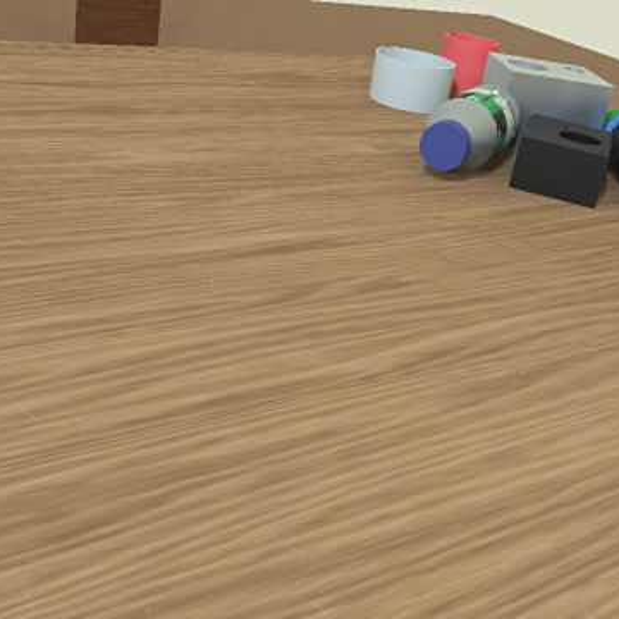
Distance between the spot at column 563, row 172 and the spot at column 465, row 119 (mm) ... 72
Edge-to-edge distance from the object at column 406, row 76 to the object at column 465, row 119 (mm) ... 73
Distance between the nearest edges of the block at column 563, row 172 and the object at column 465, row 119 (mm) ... 7
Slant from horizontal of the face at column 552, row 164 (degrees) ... 90
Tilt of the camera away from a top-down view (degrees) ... 64
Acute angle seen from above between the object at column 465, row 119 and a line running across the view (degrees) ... 65
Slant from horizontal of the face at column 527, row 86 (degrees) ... 90
